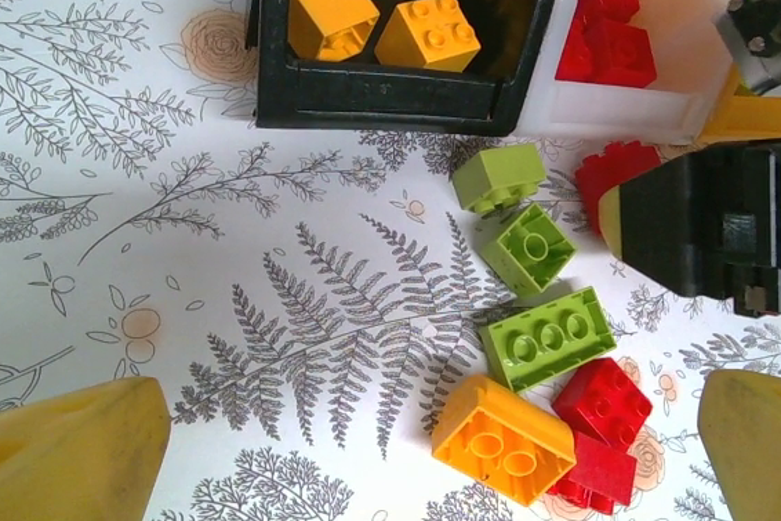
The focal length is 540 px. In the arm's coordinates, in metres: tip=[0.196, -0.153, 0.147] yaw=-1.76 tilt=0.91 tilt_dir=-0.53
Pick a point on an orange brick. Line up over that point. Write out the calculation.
Orange brick: at (504, 436)
Going straight down, the gripper lands at: (295, 412)
Gap right in the image ~ 0.077 m
Gap up in the image ~ -0.010 m
Image right, in the arm's axes = (cos(yaw), sin(yaw)) = (cos(-1.76), sin(-1.76)) = (-0.188, -0.982)
Image up, in the arm's axes = (-sin(yaw), cos(yaw)) = (0.982, -0.188)
Move = gap right * image right + gap up * image up = 0.077 * (-0.188, -0.982) + (-0.010) * (0.982, -0.188) = (-0.024, -0.074) m
Goal = tip + move = (0.196, -0.153) + (-0.024, -0.074) = (0.172, -0.227) m
Distance to move = sqrt((-0.024)**2 + (-0.074)**2) = 0.078 m
Lined up before the move (within 0.02 m)? 0.078 >= 0.02, so no
